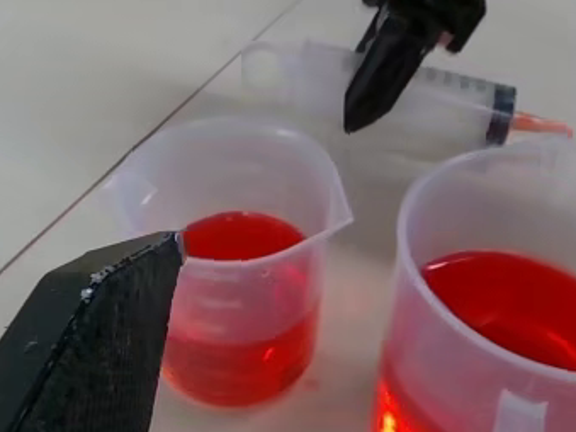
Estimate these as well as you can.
The camera's distance to point (x=485, y=155) comes out to 22 cm.
The camera's distance to point (x=92, y=174) comes out to 36 cm.
The scene depth at point (x=315, y=63) is 37 cm.
Along the optical axis, point (x=203, y=310) is offset behind point (x=19, y=320) by 15 cm.
In the real scene, point (x=102, y=383) and point (x=121, y=191) are separated by 17 cm, point to point.
